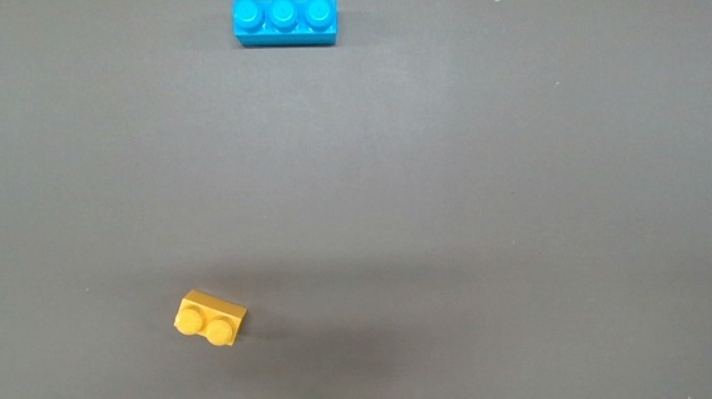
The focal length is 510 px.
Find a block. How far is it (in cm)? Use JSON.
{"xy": [284, 20], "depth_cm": 45.3}
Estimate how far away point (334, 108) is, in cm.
51.1
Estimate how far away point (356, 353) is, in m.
0.557
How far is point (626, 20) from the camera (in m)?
0.500
